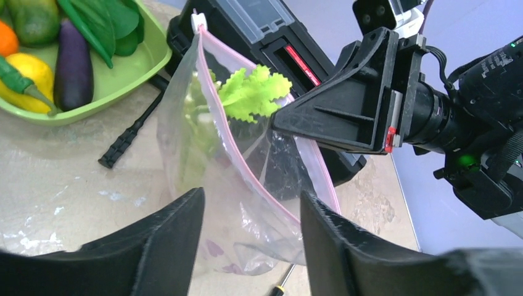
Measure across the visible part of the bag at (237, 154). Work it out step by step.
True span: about 19.5 cm
Opposite edges: (192, 40), (280, 260)
Apparent span = sqrt((280 - 192)^2 + (260 - 40)^2) = 237 px
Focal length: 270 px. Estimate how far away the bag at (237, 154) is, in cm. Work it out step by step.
Depth = focal length * true span / apparent span = 270 * 19.5 / 237 = 22.2 cm
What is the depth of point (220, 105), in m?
0.19
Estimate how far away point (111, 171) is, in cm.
43.0
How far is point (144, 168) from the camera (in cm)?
45.9
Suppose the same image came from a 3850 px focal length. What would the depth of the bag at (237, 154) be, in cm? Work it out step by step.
Depth = focal length * true span / apparent span = 3850 * 19.5 / 237 = 316.8 cm
